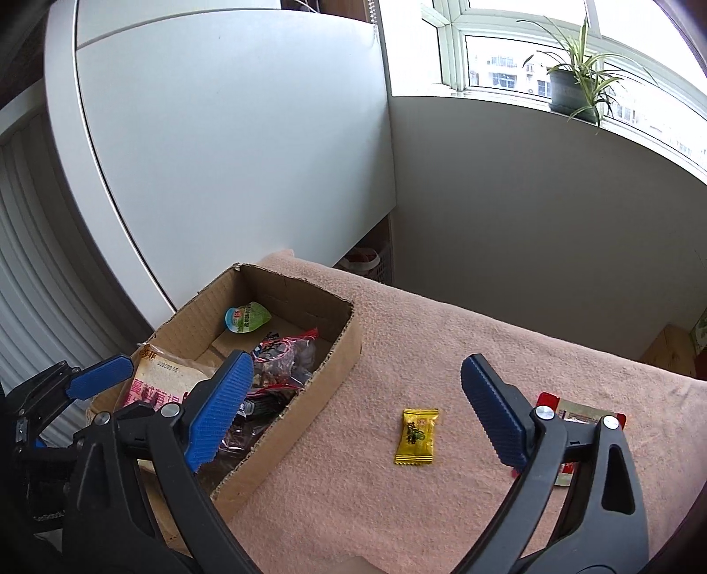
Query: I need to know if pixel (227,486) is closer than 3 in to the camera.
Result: No.
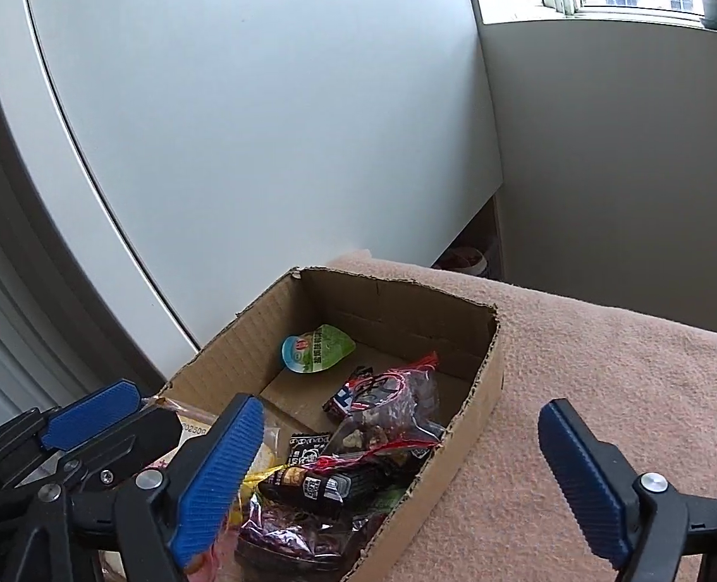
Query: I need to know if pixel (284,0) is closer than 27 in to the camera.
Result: Yes.
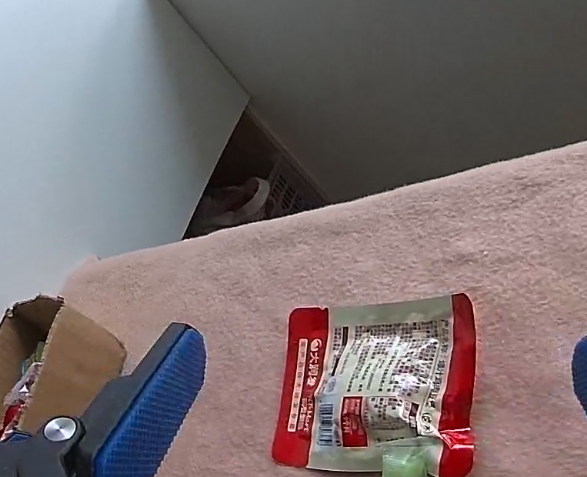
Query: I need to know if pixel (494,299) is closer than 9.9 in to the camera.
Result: Yes.
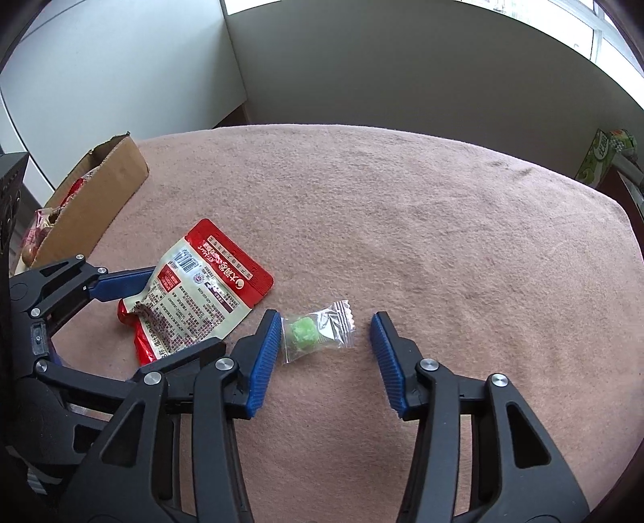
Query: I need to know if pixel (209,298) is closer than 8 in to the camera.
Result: Yes.
